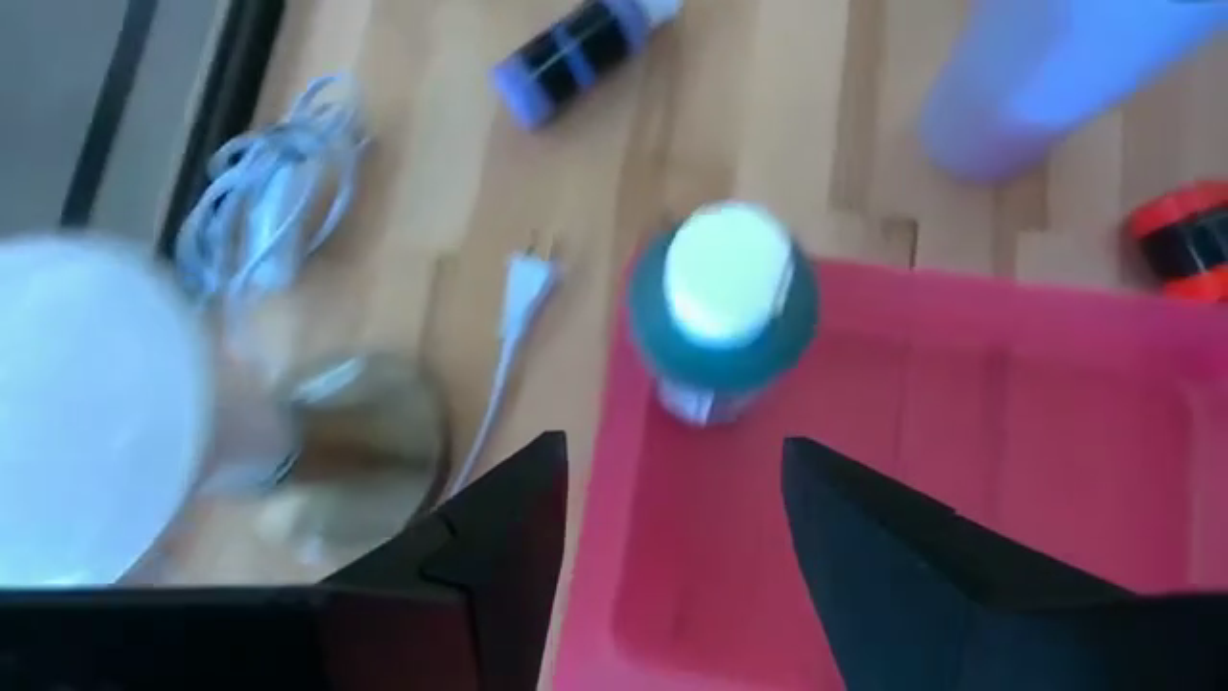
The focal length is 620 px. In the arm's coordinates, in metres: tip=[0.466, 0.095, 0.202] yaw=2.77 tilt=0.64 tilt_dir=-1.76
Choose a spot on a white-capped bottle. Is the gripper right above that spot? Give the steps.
White-capped bottle: pixel (720, 308)
Going straight down, the gripper lands at: (696, 501)
Offset right in the image: about 0.010 m
Offset up in the image: about 0.033 m
Image right, in the arm's axes = (cos(yaw), sin(yaw)) = (cos(2.77), sin(2.77)) = (-0.932, 0.363)
Image up, in the arm's axes = (-sin(yaw), cos(yaw)) = (-0.363, -0.932)
Move = offset right * image right + offset up * image up = 0.010 * (-0.932, 0.363) + 0.033 * (-0.363, -0.932) = (-0.021, -0.027) m
Goal = tip + move = (0.466, 0.095) + (-0.021, -0.027) = (0.445, 0.068) m
Distance to move = sqrt((-0.021)^2 + (-0.027)^2) = 0.034 m
Lined up (within 0.02 m)? 0.034 >= 0.02, so no
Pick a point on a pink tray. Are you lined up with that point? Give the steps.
Pink tray: pixel (998, 500)
Going straight down, the gripper lands at: (696, 501)
Offset right in the image: about 0.130 m
Offset up in the image: about -0.001 m
Image right, in the arm's axes = (cos(yaw), sin(yaw)) = (cos(2.77), sin(2.77)) = (-0.932, 0.363)
Image up, in the arm's axes = (-sin(yaw), cos(yaw)) = (-0.363, -0.932)
Move = offset right * image right + offset up * image up = 0.130 * (-0.932, 0.363) + (-0.001) * (-0.363, -0.932) = (-0.121, 0.048) m
Goal = tip + move = (0.466, 0.095) + (-0.121, 0.048) = (0.345, 0.143) m
Distance to move = sqrt((-0.121)^2 + 0.048^2) = 0.130 m
Lined up (within 0.02 m)? 0.130 >= 0.02, so no
